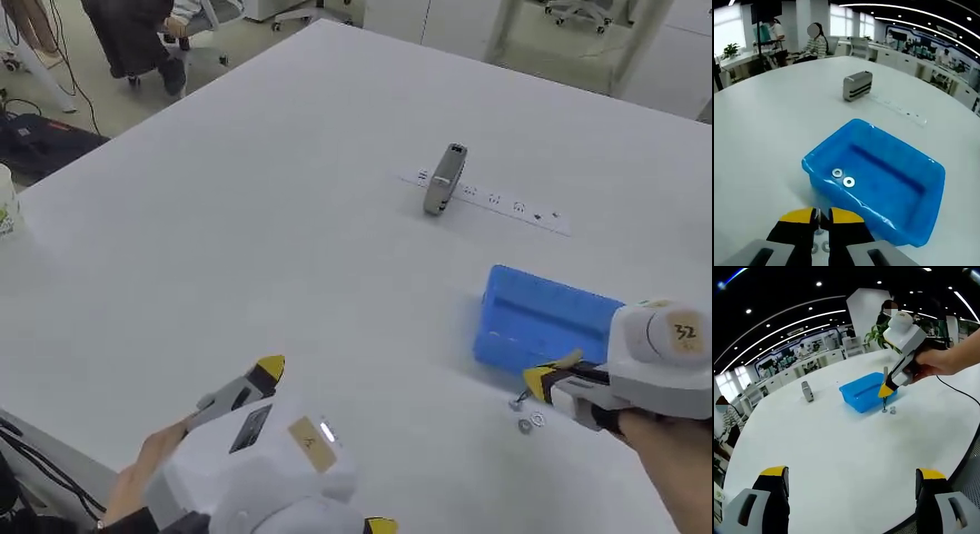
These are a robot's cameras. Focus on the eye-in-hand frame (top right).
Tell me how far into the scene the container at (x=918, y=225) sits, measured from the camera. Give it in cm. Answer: Its depth is about 12.3 centimeters.
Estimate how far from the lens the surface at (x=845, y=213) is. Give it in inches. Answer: 3.6 inches from the camera.
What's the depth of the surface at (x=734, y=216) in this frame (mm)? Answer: 114 millimeters.
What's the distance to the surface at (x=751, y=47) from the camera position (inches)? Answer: 109.3 inches or so.
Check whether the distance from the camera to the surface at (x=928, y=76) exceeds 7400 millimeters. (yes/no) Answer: no
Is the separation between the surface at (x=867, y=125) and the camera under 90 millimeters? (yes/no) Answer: no
